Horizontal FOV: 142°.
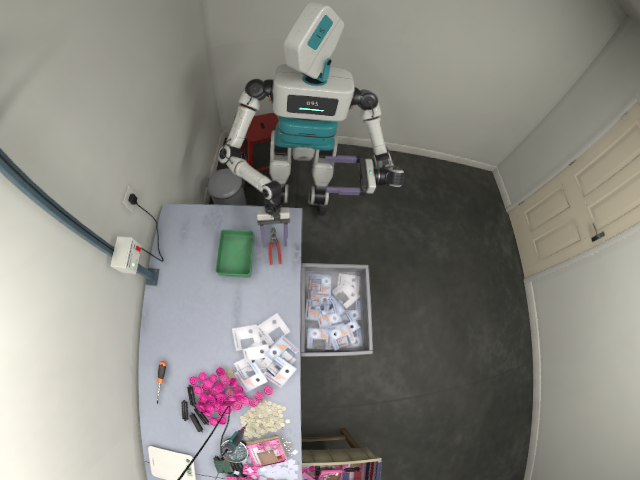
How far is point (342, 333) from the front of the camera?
1127mm

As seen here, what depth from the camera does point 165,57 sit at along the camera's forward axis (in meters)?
0.896

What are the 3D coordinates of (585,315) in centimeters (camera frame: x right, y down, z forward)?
(229.1, 65.1, 131.6)

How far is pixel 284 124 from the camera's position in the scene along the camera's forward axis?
1074 mm

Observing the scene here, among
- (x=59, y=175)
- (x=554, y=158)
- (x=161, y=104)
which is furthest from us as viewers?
(x=554, y=158)

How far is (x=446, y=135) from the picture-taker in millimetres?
2243

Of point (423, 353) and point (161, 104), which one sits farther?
point (423, 353)

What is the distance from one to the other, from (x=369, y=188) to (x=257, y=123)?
1.286m

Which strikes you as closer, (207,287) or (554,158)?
(207,287)

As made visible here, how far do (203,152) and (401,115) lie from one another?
1709mm

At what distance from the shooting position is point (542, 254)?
6.328 feet

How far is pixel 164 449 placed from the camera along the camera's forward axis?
702mm

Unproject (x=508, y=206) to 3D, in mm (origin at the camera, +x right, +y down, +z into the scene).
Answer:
(2187, -389, 2436)

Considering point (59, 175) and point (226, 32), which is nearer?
point (59, 175)

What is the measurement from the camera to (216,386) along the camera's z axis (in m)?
0.854

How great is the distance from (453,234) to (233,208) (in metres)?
1.960

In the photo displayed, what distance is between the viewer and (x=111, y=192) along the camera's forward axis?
73.5cm

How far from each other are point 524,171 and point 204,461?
350.8 cm

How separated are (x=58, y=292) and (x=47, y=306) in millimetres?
62

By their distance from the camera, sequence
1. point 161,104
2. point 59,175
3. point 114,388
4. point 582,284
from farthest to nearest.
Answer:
1. point 582,284
2. point 161,104
3. point 114,388
4. point 59,175

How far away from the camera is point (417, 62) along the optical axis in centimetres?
153.5

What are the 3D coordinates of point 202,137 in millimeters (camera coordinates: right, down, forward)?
(-875, -764, 1690)

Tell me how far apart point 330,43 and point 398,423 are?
2.276 m
